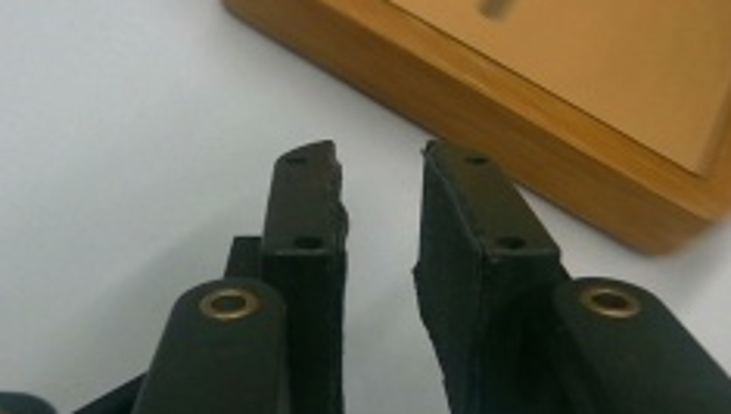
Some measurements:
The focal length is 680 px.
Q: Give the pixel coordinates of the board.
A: (545,29)
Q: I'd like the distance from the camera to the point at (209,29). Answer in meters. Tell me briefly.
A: Approximately 0.165 m.
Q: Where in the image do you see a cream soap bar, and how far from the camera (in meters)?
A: I'd need a view that shows the cream soap bar, and this one doesn't.
